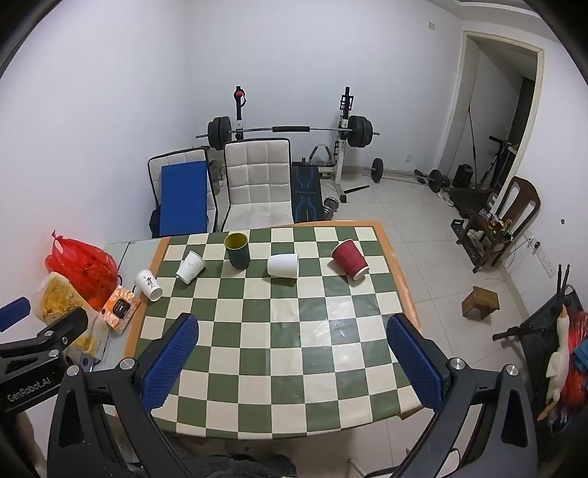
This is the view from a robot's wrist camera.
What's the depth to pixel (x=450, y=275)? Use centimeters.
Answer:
Depth: 163.9 centimeters.
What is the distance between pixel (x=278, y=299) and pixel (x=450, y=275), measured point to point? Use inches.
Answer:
My estimate is 68.6 inches.
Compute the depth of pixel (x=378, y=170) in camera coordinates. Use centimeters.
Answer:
It's about 245.7 centimeters away.
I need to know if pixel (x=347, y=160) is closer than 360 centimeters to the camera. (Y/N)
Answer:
Y
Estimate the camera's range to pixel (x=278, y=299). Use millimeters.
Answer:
655 millimeters or so.
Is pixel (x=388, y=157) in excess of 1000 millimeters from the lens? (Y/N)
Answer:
Y
